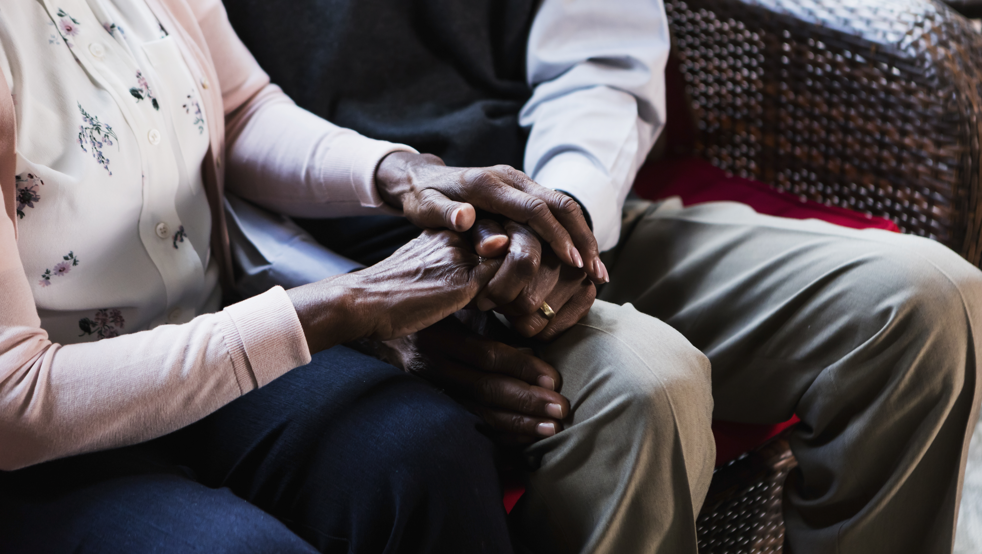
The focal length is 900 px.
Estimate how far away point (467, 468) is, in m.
0.708
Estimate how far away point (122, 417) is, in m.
0.661
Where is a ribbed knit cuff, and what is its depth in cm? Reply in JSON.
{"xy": [264, 338], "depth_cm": 68.3}
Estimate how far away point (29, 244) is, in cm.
71.8
